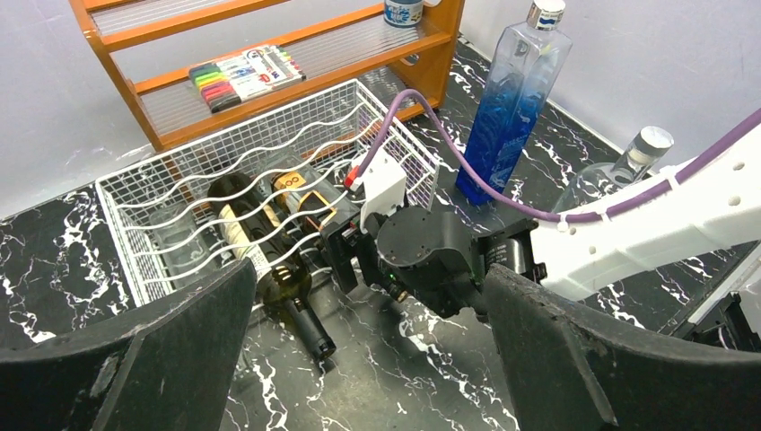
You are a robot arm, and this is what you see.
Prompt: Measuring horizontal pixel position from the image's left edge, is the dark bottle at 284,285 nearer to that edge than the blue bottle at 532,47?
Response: yes

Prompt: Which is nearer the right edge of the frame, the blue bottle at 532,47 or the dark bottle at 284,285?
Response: the blue bottle

